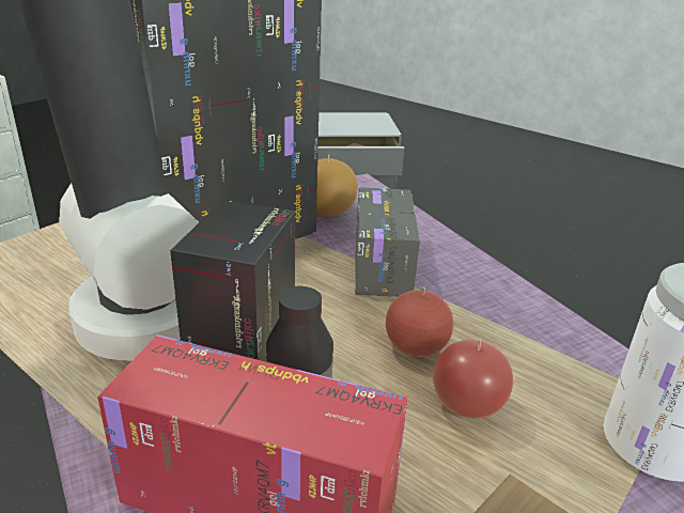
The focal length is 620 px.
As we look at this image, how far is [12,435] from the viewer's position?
4.713ft

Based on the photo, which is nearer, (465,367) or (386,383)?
(465,367)

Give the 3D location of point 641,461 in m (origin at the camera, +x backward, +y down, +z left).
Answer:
(-0.465, 0.155, -0.227)

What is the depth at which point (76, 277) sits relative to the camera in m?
0.68

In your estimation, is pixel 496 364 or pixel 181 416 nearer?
pixel 181 416

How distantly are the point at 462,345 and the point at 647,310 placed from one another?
14.1 cm

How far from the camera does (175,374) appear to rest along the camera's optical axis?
400mm

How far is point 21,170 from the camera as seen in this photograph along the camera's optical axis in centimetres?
178.3

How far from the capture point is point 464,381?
0.48 meters

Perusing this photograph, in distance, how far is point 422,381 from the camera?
1.819ft

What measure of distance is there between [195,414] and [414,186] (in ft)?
8.20

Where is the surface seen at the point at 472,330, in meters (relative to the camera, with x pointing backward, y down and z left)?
(-0.623, 0.075, -0.133)

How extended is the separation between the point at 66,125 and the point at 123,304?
0.505 ft

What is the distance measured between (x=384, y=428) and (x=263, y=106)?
0.41 metres

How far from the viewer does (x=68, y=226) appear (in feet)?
1.80

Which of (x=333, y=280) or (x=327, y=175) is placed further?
(x=327, y=175)

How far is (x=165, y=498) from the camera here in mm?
410

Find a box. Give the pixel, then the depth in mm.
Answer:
(247, 436), 357 mm
